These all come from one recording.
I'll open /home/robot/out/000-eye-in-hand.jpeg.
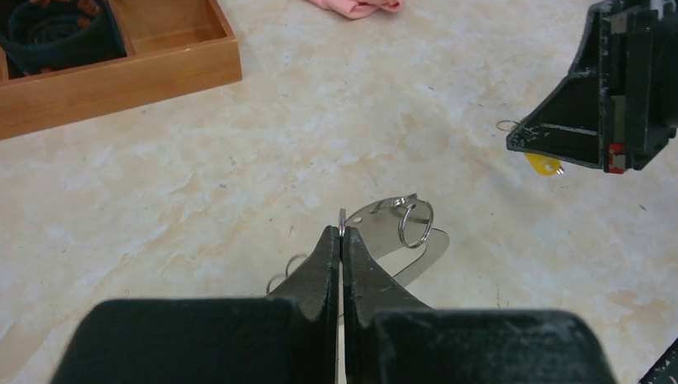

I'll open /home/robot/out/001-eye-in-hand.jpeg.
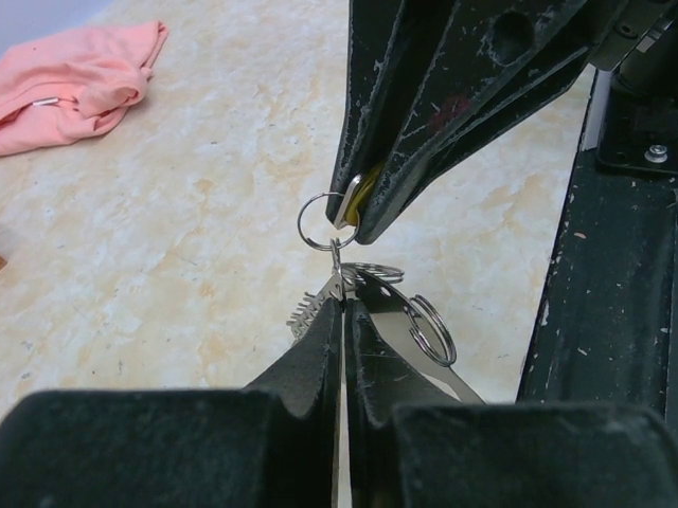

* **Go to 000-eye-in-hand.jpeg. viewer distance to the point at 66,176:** 0.284 m
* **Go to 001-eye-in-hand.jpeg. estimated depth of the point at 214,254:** 0.338 m
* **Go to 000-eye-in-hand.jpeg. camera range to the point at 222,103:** 0.341 m
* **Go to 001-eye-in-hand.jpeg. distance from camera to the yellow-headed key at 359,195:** 0.126 m
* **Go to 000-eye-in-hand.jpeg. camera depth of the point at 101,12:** 0.283 m
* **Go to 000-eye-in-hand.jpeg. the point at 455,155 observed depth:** 0.344 m
